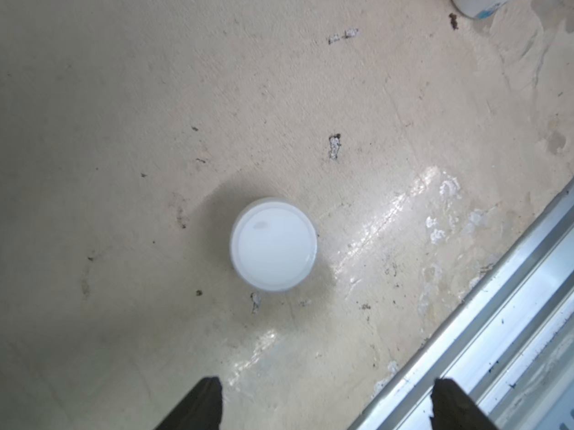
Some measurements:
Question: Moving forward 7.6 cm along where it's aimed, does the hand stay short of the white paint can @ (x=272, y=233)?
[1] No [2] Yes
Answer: [1] No

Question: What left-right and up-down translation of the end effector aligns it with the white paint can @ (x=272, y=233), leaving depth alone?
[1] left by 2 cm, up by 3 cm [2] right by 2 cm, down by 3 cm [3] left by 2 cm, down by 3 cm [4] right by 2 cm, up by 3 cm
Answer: [1] left by 2 cm, up by 3 cm

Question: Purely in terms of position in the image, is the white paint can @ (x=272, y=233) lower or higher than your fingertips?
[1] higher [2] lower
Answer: [1] higher

